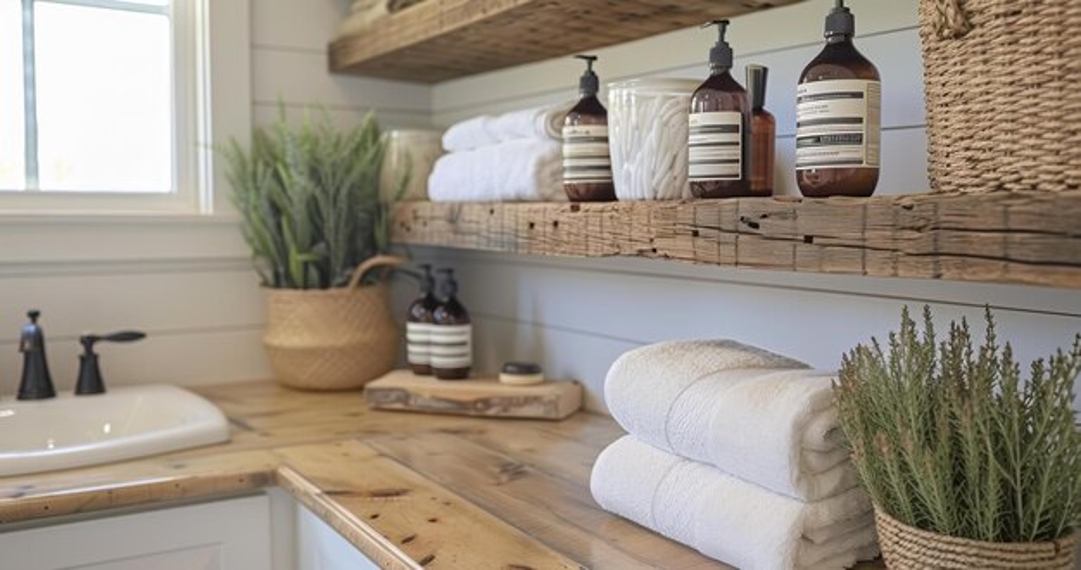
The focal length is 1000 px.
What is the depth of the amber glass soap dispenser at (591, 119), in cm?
136.9
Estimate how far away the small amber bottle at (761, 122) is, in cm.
121.5
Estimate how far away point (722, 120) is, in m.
1.135
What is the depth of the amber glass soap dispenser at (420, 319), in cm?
186.4
